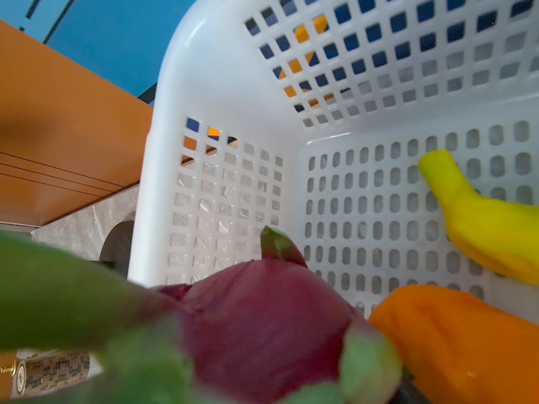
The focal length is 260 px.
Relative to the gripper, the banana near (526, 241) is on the right.
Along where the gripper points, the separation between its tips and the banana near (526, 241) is 26 mm.
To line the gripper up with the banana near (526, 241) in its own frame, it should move 106 mm to the right and 36 mm up.
